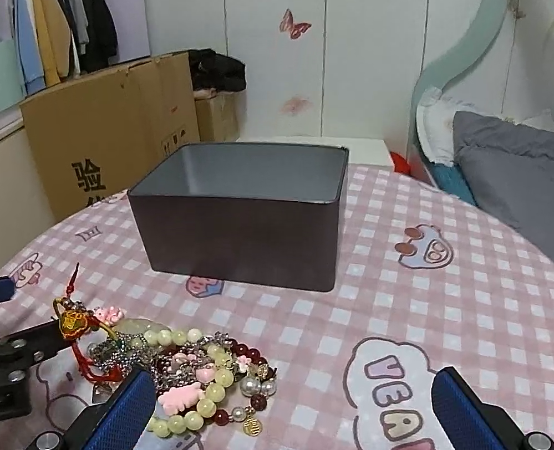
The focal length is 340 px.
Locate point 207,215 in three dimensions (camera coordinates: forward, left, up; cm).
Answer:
(20.8, 4.2, 0.6)

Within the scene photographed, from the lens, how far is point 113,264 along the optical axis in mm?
260

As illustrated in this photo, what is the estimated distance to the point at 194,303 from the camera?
0.219m

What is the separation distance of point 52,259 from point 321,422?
0.900ft

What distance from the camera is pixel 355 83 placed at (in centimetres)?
128.5

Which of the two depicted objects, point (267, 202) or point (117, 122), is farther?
point (117, 122)

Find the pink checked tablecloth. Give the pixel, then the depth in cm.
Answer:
(405, 335), 18.5 cm

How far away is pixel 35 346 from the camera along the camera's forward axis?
0.129 meters

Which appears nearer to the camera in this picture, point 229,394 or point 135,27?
point 229,394

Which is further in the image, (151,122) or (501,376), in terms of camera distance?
(151,122)

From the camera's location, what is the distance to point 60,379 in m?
0.166

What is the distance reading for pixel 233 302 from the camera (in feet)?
0.714

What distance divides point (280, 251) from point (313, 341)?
2.27 inches

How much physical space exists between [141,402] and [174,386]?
0.229ft

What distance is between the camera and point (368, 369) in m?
0.168

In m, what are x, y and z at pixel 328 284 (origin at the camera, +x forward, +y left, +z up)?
(0.218, -0.033, -0.038)

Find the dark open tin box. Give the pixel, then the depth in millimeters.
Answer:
(238, 241), 214 millimeters

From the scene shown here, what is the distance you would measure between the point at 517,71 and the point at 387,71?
0.577m

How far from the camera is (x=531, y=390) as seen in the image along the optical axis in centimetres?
13.9
